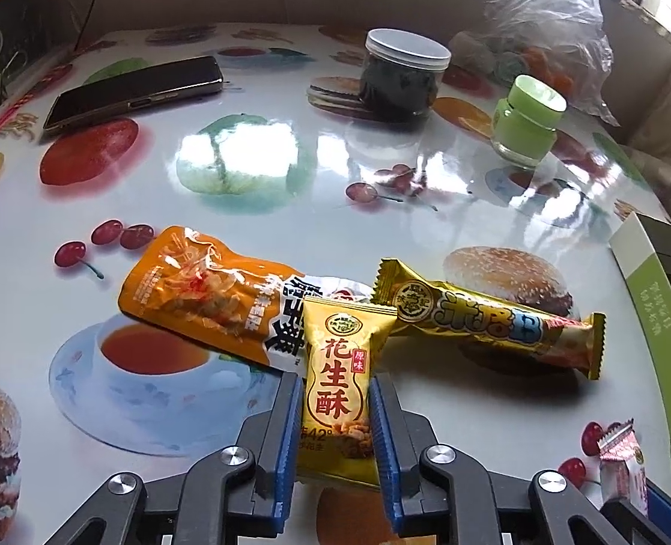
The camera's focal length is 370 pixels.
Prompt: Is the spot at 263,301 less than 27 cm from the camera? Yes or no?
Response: yes

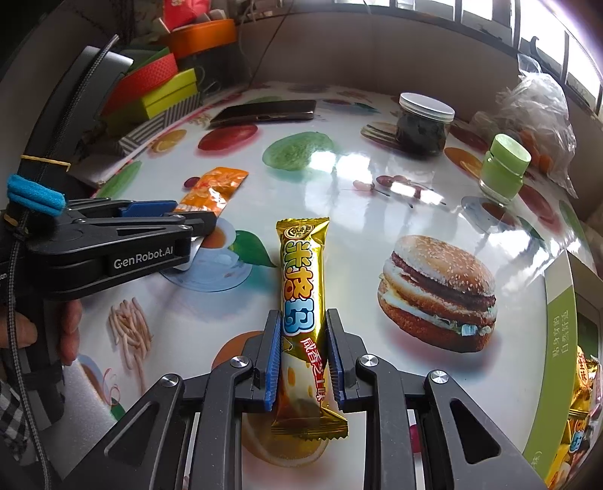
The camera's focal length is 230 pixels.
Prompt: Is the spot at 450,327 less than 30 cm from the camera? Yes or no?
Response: yes

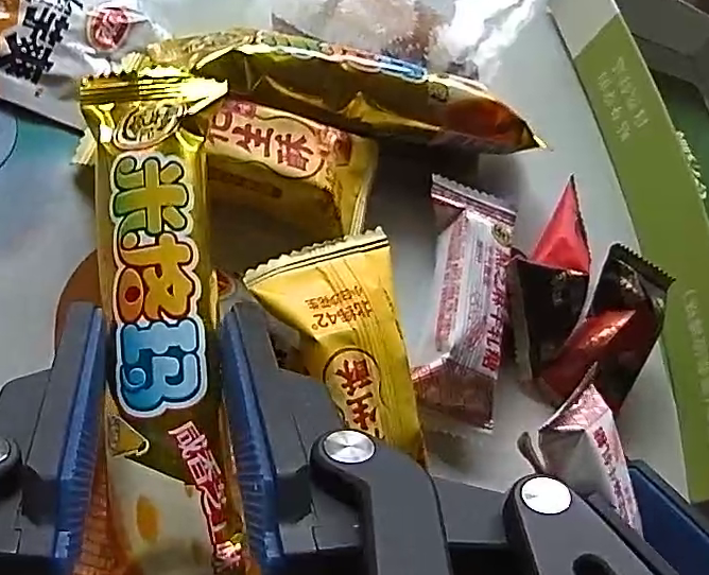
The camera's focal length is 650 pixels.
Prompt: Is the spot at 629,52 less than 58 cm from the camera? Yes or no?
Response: yes

